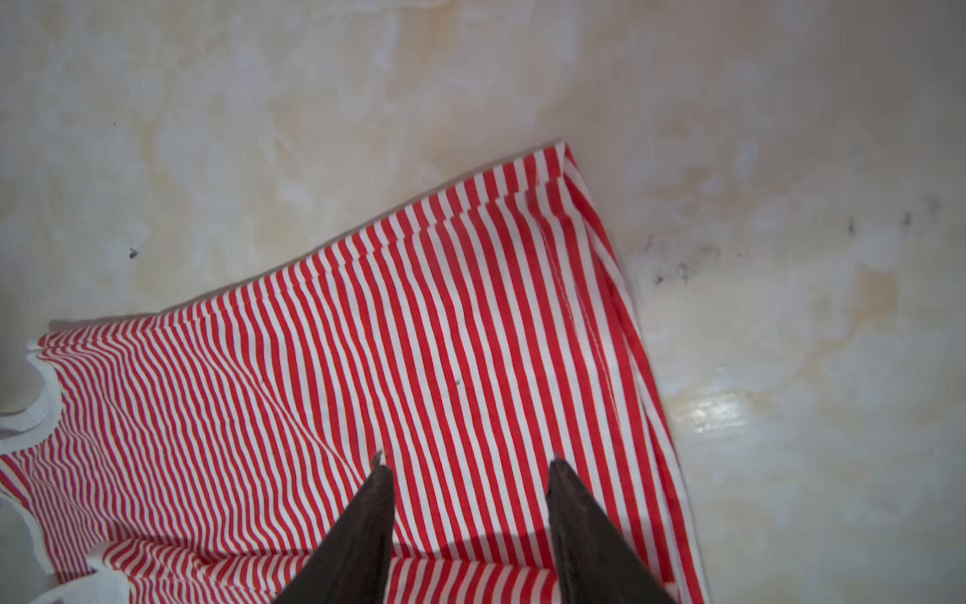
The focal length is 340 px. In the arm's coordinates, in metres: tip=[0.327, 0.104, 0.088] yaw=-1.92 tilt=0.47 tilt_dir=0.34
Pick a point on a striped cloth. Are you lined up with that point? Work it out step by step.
Striped cloth: at (444, 343)
Going straight down, the gripper lands at: (515, 380)
Gap right in the image ≈ -0.037 m
Gap up in the image ≈ 0.015 m
Image right, in the arm's axes = (cos(yaw), sin(yaw)) = (cos(-1.92), sin(-1.92)) = (-0.342, -0.940)
Image up, in the arm's axes = (-sin(yaw), cos(yaw)) = (0.940, -0.342)
Move = gap right * image right + gap up * image up = -0.037 * (-0.342, -0.940) + 0.015 * (0.940, -0.342) = (0.027, 0.030) m
Target = tip + move = (0.327, 0.104) + (0.027, 0.030) = (0.354, 0.134) m
Distance to move = sqrt(0.027^2 + 0.030^2) = 0.040 m
Lined up (within 0.02 m)? 0.040 >= 0.02, so no
